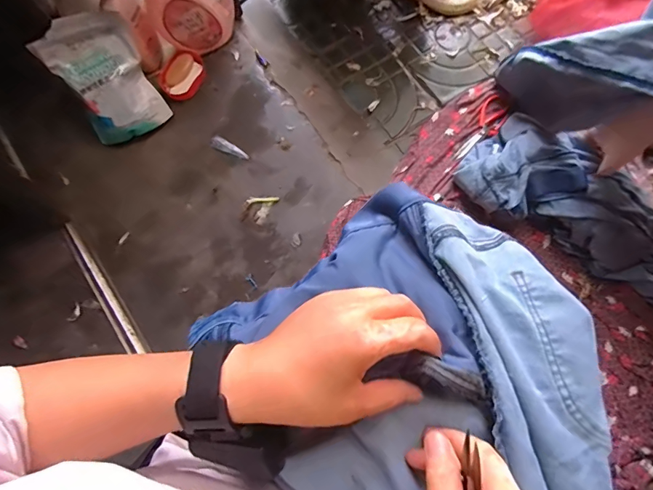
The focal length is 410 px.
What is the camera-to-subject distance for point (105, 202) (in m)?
0.972

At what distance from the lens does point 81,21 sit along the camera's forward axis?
0.810 m

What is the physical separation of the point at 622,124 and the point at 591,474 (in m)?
0.704

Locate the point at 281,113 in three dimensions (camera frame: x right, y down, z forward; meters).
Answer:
(-0.104, -0.315, 0.993)

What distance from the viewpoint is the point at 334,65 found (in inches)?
42.23

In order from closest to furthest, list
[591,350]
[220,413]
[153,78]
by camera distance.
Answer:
[220,413], [591,350], [153,78]

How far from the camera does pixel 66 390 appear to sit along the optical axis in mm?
314

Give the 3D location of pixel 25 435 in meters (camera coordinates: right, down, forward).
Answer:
(-0.203, 0.129, 0.288)

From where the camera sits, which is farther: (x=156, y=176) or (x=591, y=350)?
(x=156, y=176)

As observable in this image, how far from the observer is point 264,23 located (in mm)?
1110

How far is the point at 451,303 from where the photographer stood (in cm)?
32.5

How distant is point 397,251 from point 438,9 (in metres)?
0.992

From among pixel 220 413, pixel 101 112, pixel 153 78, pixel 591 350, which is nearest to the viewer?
pixel 220 413

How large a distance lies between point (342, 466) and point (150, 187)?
33.68 inches

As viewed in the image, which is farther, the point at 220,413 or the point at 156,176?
the point at 156,176

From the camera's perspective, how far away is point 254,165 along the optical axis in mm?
964

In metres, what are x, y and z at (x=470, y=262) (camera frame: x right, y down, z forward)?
(0.119, 0.014, 0.332)

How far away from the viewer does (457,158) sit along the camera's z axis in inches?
38.97

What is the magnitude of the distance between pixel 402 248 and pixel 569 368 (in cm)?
16.9

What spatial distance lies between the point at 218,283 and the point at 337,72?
60.8cm

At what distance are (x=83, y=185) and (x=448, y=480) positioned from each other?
39.07 inches

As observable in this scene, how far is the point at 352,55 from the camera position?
42.73 inches
